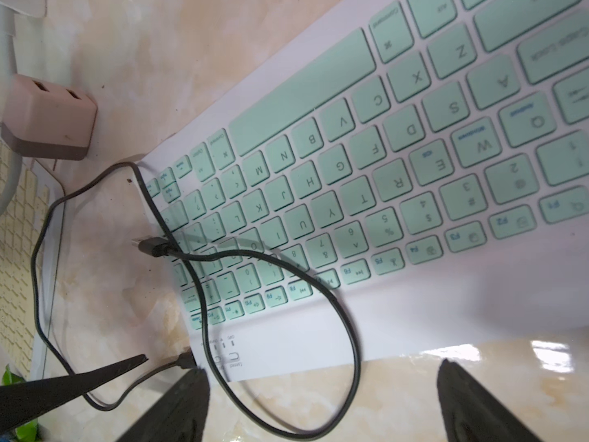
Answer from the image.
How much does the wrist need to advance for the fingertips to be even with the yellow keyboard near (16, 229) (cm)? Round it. ~19 cm
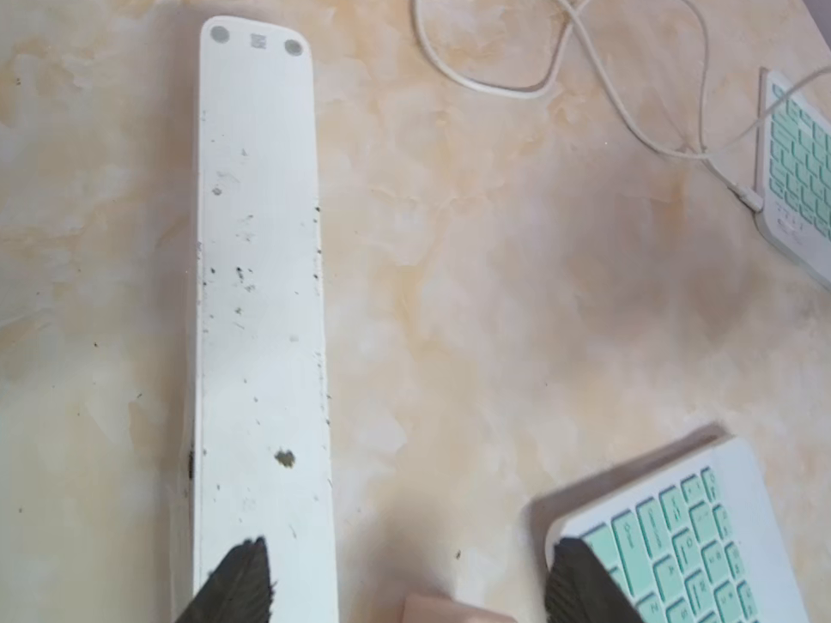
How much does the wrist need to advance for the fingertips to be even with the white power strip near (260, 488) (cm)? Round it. ~6 cm
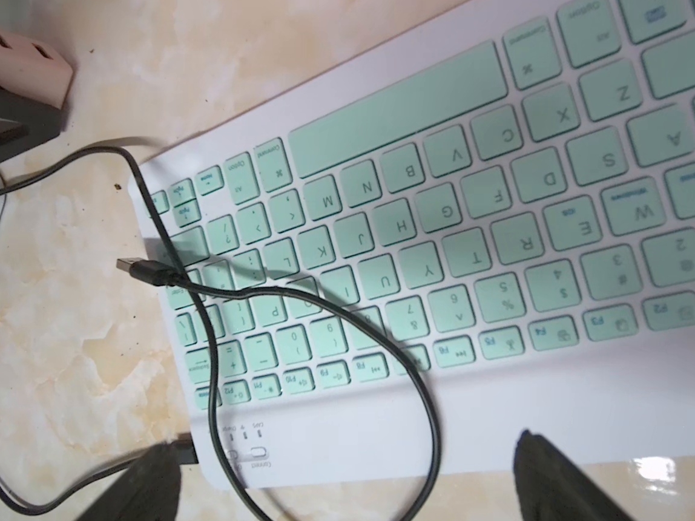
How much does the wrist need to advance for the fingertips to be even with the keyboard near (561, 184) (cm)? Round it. ~7 cm
